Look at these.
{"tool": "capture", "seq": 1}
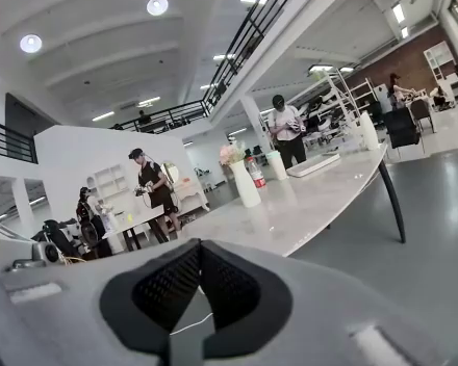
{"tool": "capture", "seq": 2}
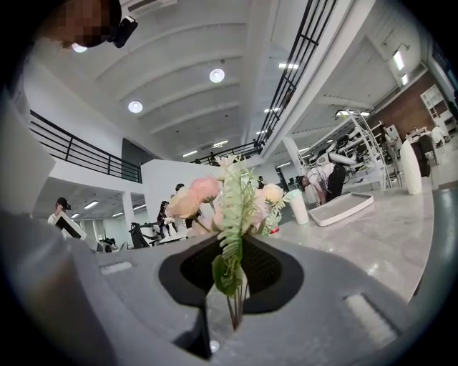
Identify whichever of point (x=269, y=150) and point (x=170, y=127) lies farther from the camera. point (x=170, y=127)
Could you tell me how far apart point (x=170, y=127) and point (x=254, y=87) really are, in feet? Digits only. 17.0
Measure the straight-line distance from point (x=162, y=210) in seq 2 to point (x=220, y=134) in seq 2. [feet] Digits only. 23.0
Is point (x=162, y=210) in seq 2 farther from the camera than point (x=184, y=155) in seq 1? No
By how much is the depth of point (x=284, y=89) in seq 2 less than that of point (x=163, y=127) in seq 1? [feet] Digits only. 9.3
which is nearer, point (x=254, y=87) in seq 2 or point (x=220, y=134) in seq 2 point (x=254, y=87) in seq 2
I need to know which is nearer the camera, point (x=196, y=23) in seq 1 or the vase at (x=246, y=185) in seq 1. vase at (x=246, y=185) in seq 1
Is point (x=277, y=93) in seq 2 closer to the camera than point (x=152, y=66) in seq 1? Yes
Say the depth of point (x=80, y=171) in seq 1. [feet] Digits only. 9.2
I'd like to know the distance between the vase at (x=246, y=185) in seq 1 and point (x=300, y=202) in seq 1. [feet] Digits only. 0.9
